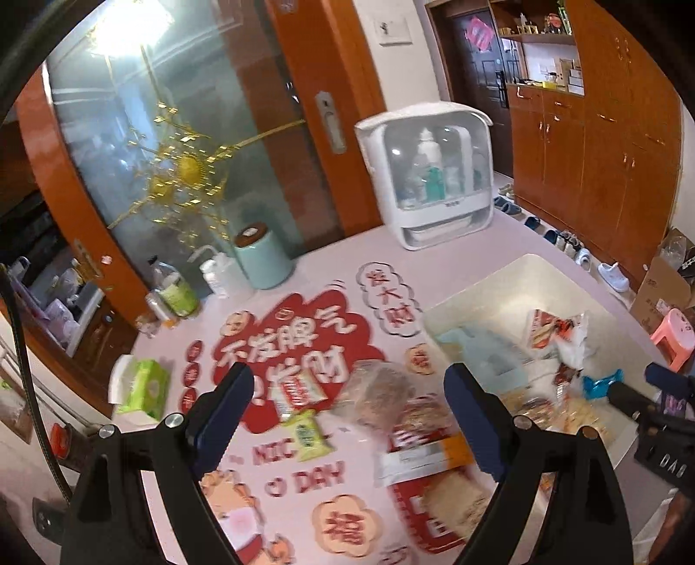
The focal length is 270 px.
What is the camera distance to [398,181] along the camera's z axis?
47.7 centimetres

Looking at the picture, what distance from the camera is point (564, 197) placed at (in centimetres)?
132.9

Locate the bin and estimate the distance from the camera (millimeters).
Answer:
[512,270], 361 millimeters

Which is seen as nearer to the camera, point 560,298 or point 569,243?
point 560,298

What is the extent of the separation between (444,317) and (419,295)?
0.13 metres

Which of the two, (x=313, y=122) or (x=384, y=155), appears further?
(x=313, y=122)

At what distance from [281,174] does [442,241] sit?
0.42m

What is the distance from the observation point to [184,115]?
1.409 feet

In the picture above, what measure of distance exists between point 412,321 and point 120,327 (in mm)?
1753

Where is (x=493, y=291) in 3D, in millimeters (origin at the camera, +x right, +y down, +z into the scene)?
(229, -5, 369)

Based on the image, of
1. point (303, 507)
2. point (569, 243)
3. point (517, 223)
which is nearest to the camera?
point (303, 507)

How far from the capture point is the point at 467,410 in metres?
0.09

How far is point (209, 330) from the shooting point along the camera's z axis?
578 mm

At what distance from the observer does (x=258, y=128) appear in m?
0.52

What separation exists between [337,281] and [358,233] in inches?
8.45

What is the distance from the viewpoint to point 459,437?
0.27 m

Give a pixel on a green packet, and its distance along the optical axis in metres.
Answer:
(311, 435), 0.328 metres

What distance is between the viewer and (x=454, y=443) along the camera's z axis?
265 millimetres

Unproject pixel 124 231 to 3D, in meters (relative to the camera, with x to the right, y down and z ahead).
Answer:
(-0.606, -0.172, 0.533)
